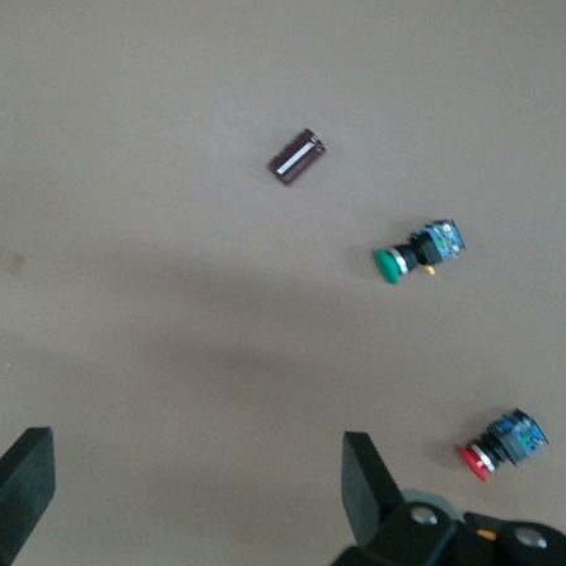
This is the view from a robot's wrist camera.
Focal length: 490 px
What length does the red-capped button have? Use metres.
0.079 meters.

